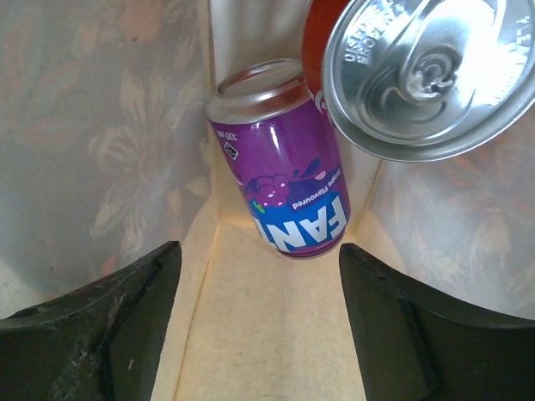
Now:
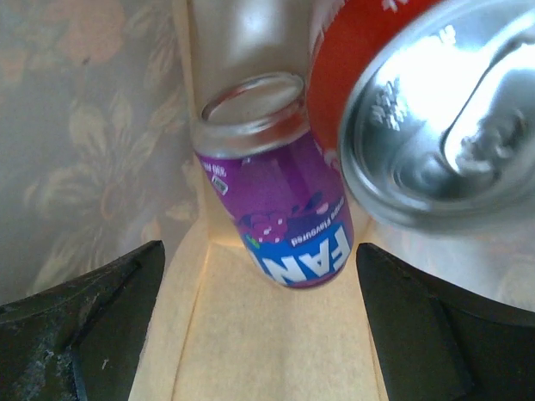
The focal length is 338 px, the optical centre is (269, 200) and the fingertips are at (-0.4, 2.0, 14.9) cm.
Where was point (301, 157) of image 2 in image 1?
[302, 125]
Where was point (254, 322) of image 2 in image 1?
[258, 286]
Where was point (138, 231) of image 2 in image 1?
[165, 197]
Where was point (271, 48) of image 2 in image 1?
[276, 38]
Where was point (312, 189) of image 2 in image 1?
[311, 156]
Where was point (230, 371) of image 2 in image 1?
[236, 327]
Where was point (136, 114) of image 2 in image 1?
[167, 90]
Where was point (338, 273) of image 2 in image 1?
[335, 244]
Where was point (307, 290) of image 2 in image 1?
[307, 259]
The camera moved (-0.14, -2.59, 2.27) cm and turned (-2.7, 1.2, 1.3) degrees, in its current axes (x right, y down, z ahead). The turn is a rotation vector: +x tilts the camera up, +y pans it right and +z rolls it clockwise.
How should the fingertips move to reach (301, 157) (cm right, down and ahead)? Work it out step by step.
Same point in image 1: (302, 125)
Lens distortion: small
Without the rotation = (302, 125) rotated by (2.7, -1.2, -1.3) degrees = (293, 108)
Shift in y = 108 - 157 = -49 px
Pixels from centre = 108 - 200 = -92 px
Depth = (focal length * move down - pixels from centre * move ahead) / shift = (338 * (-2.59) - (-92) * 2.27) / (-49) = (-875.42 - (-208.84)) / (-49) = -666.58 / (-49) = 13.6 cm
Right of the camera = (x - centre x) * depth / focal length = (301 - 269) * 13.6 / 338 = 1.3 cm
Down from the camera = (y - centre y) * depth / focal length = (157 - 200) * 13.6 / 338 = -1.7 cm
From the fingertips = (right, down, depth) - fingertips = (1.3, -1.7, 13.6) - (-0.4, 2.0, 14.9) = (1.7, -3.7, -1.3) cm
Between the fingers? no
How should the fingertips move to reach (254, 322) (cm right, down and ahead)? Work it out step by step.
Same point in image 1: (258, 286)
Lens distortion: small
Without the rotation = (258, 286) rotated by (2.7, -1.2, -1.3) degrees = (253, 270)
Shift in y = 270 - 322 = -52 px
Pixels from centre = 270 - 200 = 70 px
Depth = (focal length * move down - pixels from centre * move ahead) / shift = (338 * (-2.59) - 70 * 2.27) / (-52) = (-875.42 - 158.9) / (-52) = -1034.32 / (-52) = 19.9 cm
Right of the camera = (x - centre x) * depth / focal length = (254 - 269) * 19.9 / 338 = -0.9 cm
Down from the camera = (y - centre y) * depth / focal length = (322 - 200) * 19.9 / 338 = 7.2 cm
From the fingertips = (right, down, depth) - fingertips = (-0.9, 7.2, 19.9) - (-0.4, 2.0, 14.9) = (-0.5, 5.2, 5.0) cm
Between the fingers? no
